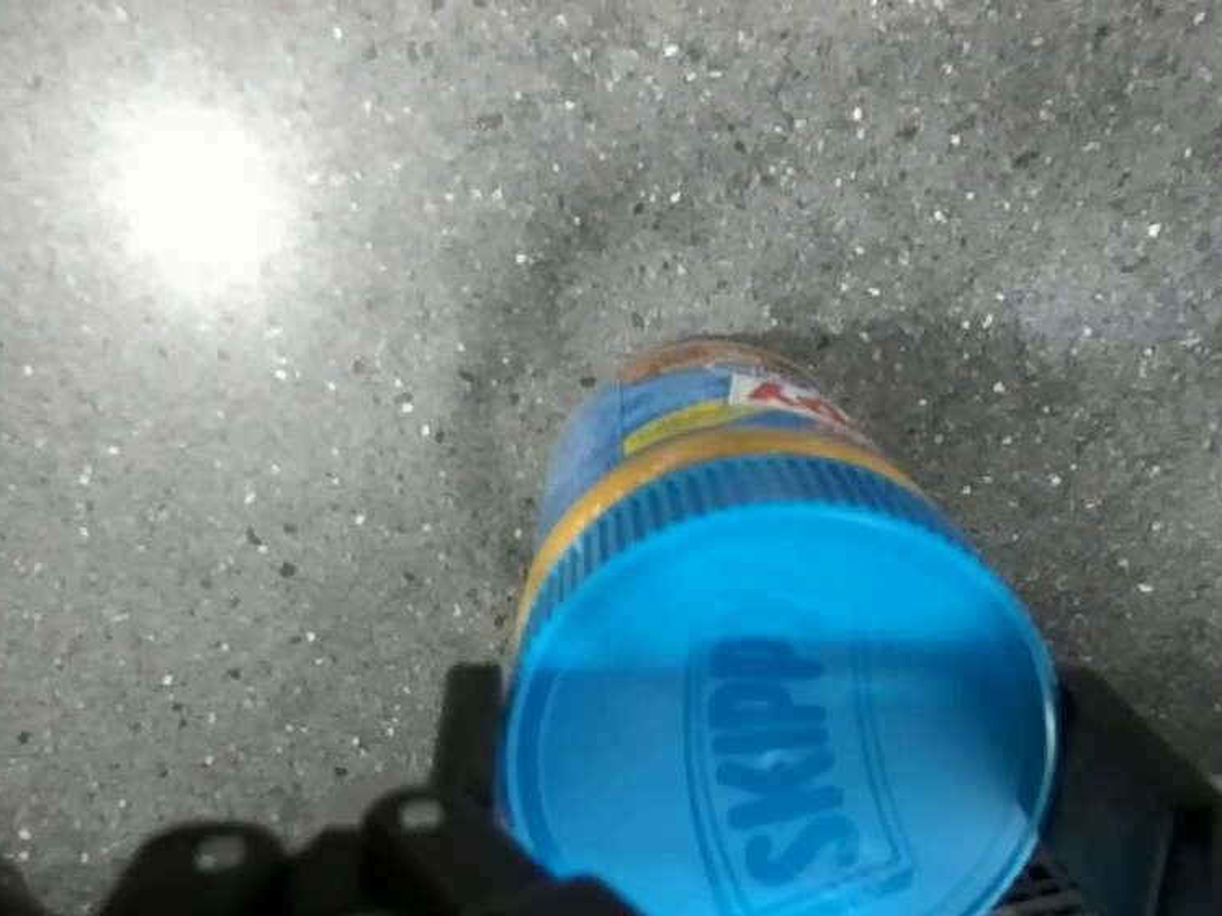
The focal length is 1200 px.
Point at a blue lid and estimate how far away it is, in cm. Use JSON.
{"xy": [782, 738], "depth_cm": 15.8}
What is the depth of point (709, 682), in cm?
15.7
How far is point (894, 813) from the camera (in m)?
0.159
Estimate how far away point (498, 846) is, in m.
0.114
